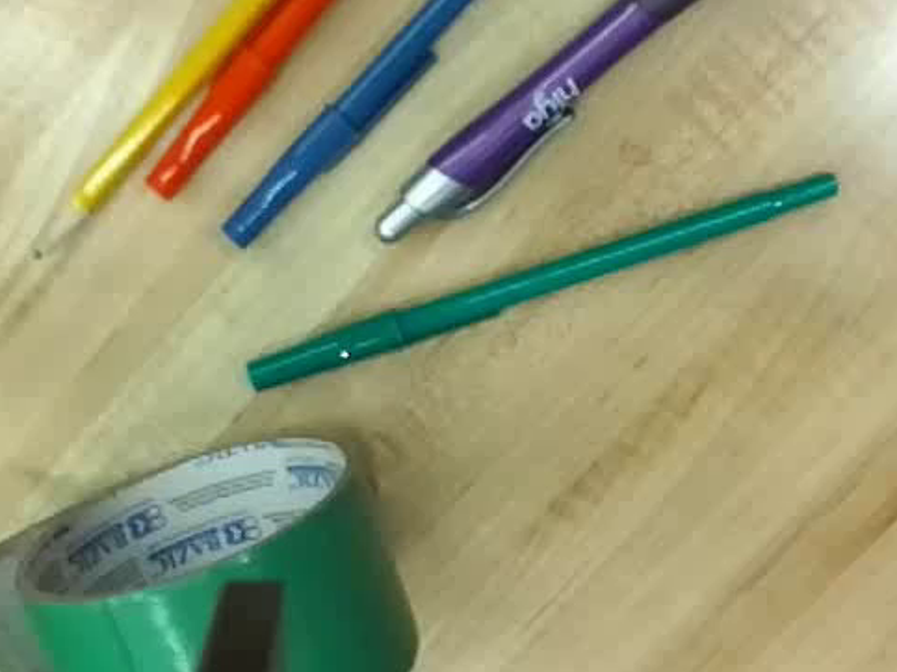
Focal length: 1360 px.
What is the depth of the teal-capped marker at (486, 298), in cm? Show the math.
Real size: about 15.4 cm
Opposite edges: (249, 378), (837, 182)
Size in the image = sqrt((837 - 249)^2 + (378 - 182)^2) = 620 px
Distance = focal length * real size / size in the image = 1360 * 15.4 / 620 = 33.8 cm
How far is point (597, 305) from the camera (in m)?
0.348
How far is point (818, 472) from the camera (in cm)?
37.0
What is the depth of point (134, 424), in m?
0.344
